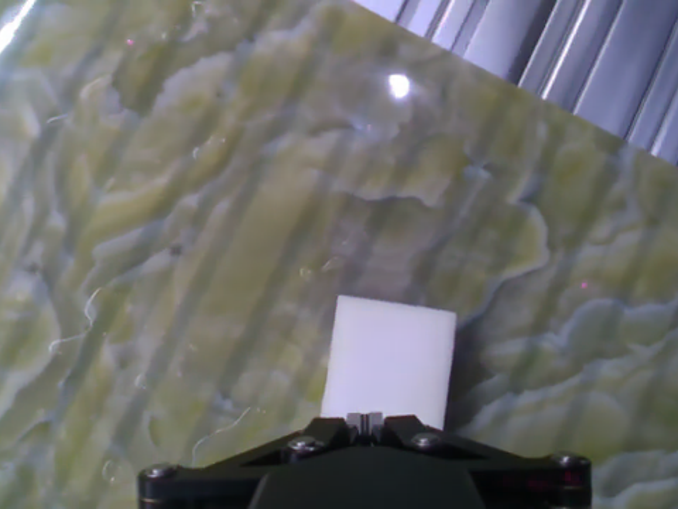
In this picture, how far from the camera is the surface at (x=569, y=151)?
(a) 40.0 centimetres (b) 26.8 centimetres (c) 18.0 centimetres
a
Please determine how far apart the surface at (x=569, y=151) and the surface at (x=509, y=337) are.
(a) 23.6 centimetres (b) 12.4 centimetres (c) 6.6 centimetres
b
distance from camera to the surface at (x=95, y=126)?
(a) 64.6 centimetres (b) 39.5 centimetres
b
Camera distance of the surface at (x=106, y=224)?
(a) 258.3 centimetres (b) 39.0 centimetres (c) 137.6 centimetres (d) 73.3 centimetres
b
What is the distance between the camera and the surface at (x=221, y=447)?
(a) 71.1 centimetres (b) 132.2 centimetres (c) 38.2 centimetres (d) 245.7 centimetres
c
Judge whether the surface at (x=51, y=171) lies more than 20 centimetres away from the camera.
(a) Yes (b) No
a
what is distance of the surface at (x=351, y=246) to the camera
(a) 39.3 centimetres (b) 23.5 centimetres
a
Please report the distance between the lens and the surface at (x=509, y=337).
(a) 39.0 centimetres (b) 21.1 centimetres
a
